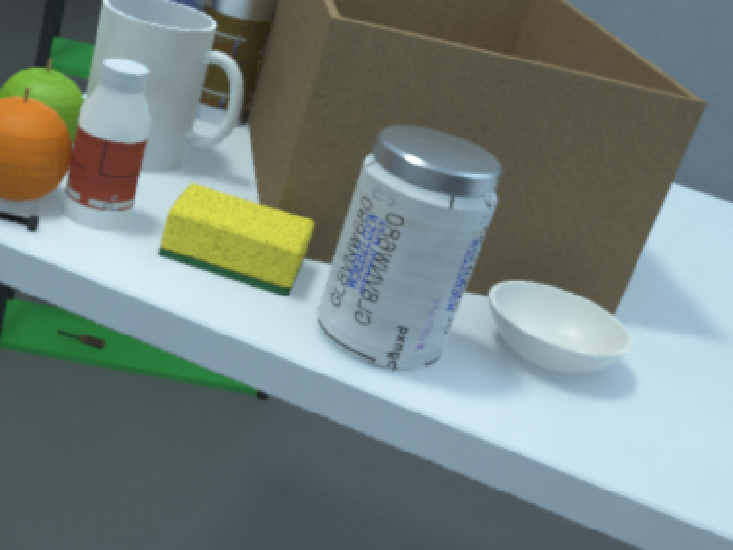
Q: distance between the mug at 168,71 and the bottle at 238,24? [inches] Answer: about 6.4 inches
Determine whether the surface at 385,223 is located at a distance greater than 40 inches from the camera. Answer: nope
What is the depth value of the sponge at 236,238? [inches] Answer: about 27.8 inches
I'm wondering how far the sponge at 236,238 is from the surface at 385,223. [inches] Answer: about 4.7 inches
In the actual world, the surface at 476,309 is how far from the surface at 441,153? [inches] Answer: about 7.0 inches
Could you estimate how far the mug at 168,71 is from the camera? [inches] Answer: about 31.9 inches
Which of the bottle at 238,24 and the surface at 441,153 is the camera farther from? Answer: the bottle at 238,24
